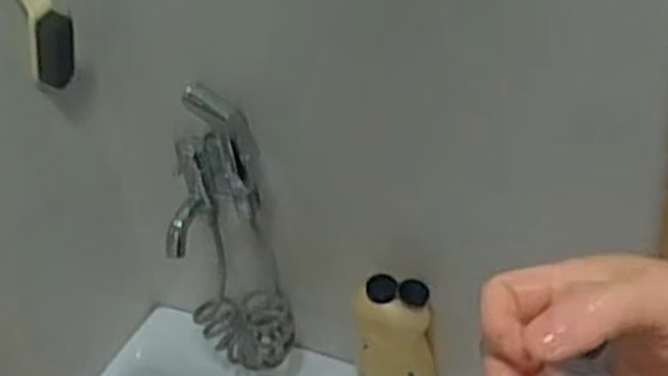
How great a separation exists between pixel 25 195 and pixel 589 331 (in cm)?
75.0

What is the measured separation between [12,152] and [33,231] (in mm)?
114

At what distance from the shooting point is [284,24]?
2.245 ft

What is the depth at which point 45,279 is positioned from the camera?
102.9cm

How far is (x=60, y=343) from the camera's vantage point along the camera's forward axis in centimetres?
109.2

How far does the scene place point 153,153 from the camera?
94.2 cm

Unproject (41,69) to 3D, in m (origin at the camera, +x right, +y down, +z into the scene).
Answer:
(-0.276, -0.113, 0.836)

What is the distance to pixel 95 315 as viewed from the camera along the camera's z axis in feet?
3.552

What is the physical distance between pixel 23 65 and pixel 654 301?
662 millimetres

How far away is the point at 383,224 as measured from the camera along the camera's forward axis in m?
0.966

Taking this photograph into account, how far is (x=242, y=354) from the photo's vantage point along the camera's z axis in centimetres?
97.7

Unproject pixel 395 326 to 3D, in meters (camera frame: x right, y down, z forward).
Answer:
(0.060, 0.135, 0.885)

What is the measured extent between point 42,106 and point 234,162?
0.657ft

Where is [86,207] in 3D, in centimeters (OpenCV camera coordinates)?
(-26.6, 2.0, 96.3)

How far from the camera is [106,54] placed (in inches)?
34.29

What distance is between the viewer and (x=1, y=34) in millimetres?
793

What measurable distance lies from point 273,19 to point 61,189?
0.382 meters

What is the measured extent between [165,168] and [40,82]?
0.548 feet

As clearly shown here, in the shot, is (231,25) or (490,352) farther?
(231,25)
